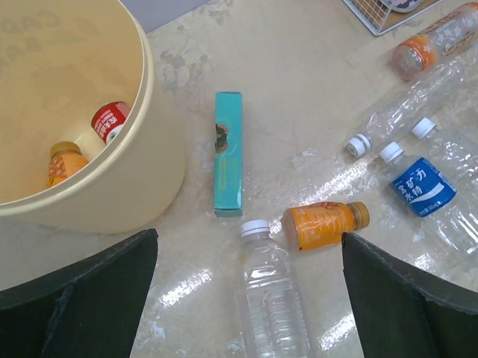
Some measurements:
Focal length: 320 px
1. In a top-bottom mirrored copy of this photo, which side shows the orange-labelled bottle at (313, 226), left or right? Answer in JSON.
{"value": "right"}
2. After flipping this image so left swaps with right, is the yellow bin at (76, 54) on the right or left? Answer in JSON.
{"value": "right"}
